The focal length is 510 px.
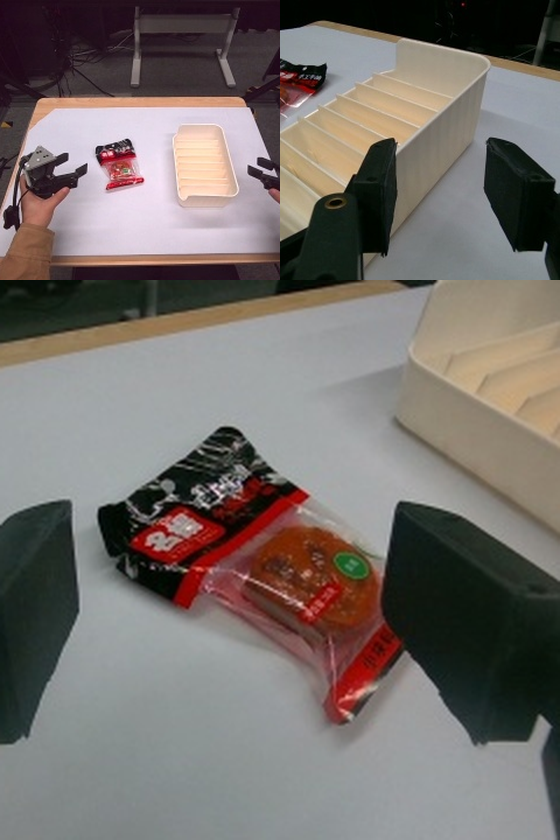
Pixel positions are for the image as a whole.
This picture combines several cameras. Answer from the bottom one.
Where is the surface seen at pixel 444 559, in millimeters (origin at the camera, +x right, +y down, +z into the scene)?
(28, 0, 95)

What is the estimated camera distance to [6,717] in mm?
73

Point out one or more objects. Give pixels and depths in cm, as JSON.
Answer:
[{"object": "packet", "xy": [255, 560], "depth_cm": 24.6}]

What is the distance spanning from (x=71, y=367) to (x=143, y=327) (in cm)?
13.2

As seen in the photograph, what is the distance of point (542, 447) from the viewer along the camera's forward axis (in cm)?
30.8

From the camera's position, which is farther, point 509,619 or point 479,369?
point 479,369

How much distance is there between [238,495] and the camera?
11.18 inches

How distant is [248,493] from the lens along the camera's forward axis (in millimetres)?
286

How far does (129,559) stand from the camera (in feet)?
0.768

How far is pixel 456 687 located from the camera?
0.093 m

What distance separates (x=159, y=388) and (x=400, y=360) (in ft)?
0.742

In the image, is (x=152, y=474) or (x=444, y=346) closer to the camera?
(x=152, y=474)

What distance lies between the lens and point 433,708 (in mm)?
232

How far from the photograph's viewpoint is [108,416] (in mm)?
329

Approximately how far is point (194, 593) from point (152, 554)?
0.098 feet

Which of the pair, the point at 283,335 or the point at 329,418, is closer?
the point at 329,418

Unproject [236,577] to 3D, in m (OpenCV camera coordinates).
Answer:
(-0.021, 0.008, 0.238)
